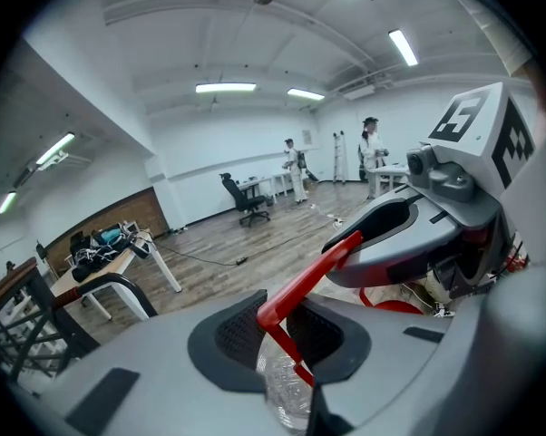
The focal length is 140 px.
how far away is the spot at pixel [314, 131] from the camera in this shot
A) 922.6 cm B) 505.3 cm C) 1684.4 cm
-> B
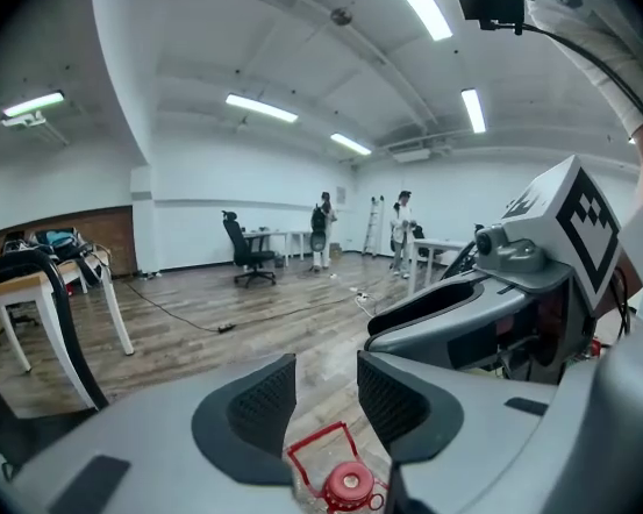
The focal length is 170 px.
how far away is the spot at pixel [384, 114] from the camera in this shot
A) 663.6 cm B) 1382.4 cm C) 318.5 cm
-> C
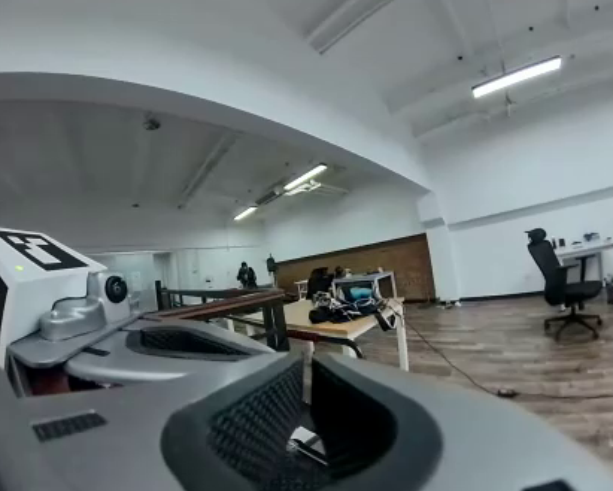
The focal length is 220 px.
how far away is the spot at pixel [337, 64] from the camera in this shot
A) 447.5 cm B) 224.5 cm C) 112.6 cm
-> B
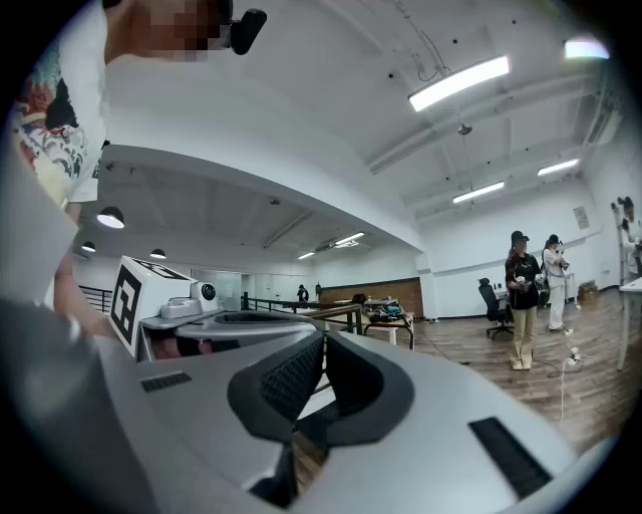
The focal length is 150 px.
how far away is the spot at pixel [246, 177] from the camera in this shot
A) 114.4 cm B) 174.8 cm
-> A
